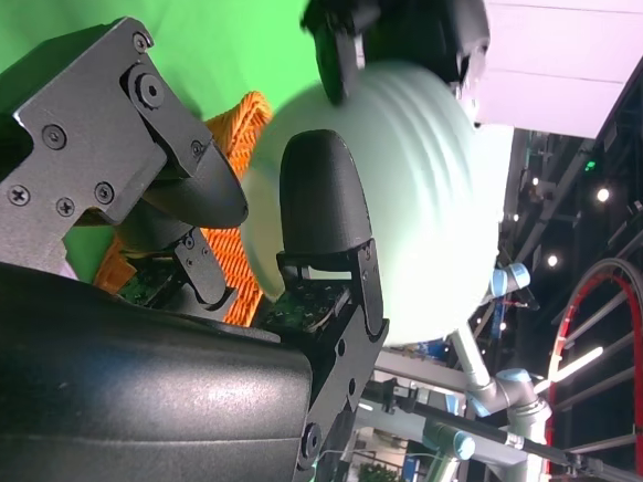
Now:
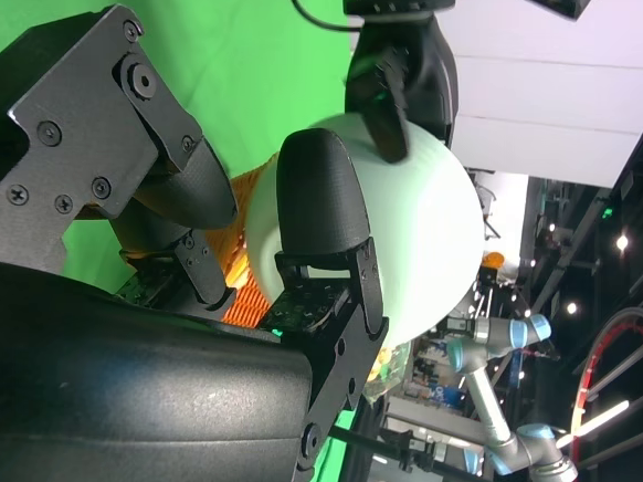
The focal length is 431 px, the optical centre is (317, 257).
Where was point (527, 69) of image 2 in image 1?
[513, 14]
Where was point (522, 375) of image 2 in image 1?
[503, 326]
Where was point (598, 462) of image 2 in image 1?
[572, 404]
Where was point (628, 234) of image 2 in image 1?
[609, 187]
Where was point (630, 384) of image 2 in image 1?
[604, 331]
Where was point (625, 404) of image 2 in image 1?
[600, 350]
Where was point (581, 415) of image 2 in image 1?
[558, 361]
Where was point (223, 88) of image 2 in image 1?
[190, 23]
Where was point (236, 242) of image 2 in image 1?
hidden
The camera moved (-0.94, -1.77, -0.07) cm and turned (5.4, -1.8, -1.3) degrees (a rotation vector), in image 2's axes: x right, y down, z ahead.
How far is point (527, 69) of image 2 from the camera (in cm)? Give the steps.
Match in image 1: (513, 14)
Lens distortion: small
Corrected for the turn = (513, 14) rotated by (-5.4, 1.8, 1.3) degrees = (525, 66)
Disparity in y = 66 - 69 = -3 px, too small to triangulate
Depth by eye: about 228.7 cm
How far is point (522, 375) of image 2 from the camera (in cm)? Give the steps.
Match in image 1: (503, 326)
Lens distortion: small
Corrected for the turn = (503, 326) rotated by (-5.4, 1.8, 1.3) degrees = (521, 374)
Disparity in x = 521 - 522 = -1 px, too small to triangulate
Depth by eye: about 603.5 cm
